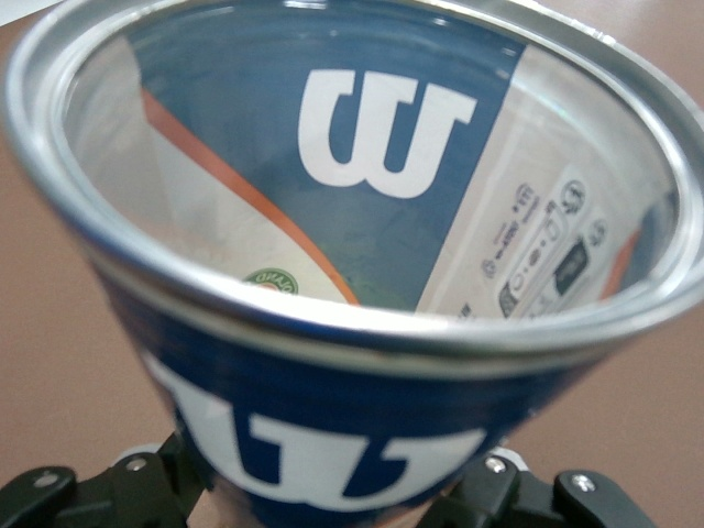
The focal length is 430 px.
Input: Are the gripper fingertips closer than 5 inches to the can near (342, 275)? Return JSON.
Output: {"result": true}
